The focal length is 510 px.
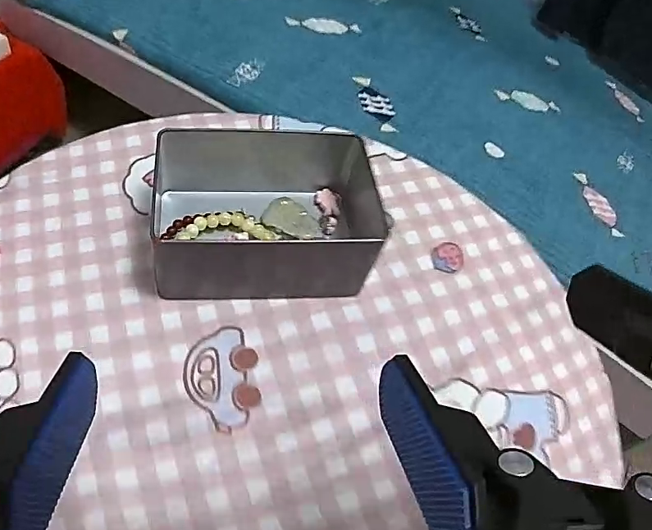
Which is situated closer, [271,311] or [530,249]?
[271,311]

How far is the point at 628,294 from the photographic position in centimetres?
11.2

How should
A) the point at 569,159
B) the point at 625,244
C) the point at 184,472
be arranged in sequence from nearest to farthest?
1. the point at 184,472
2. the point at 625,244
3. the point at 569,159

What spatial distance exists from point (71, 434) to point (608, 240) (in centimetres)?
96.9

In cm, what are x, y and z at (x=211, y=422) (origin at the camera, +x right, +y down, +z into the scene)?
(-6.6, 9.5, 28.6)

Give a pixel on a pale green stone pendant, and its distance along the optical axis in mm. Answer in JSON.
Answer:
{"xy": [290, 217], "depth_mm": 370}

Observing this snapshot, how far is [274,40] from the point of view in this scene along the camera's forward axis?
3.211 ft

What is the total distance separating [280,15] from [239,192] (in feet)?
2.75

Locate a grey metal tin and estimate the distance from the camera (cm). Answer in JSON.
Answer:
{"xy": [262, 270], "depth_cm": 30.7}

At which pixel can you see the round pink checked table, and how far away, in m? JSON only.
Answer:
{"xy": [155, 483], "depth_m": 0.257}

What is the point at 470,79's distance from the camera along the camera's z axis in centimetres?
105.3

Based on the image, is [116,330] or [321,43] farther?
[321,43]

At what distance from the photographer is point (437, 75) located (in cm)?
103.0

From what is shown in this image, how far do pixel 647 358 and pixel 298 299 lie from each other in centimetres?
26.1

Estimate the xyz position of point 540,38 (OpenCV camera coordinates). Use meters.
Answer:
(0.653, -0.635, 1.276)

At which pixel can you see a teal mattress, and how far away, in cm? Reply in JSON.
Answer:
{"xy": [401, 65], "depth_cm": 102.2}

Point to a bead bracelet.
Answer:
(208, 222)

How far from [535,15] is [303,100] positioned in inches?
39.83

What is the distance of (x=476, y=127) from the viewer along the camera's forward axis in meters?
0.95

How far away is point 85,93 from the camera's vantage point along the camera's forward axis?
1.33m

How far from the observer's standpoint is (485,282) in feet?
1.27

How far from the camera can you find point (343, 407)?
1.017 ft
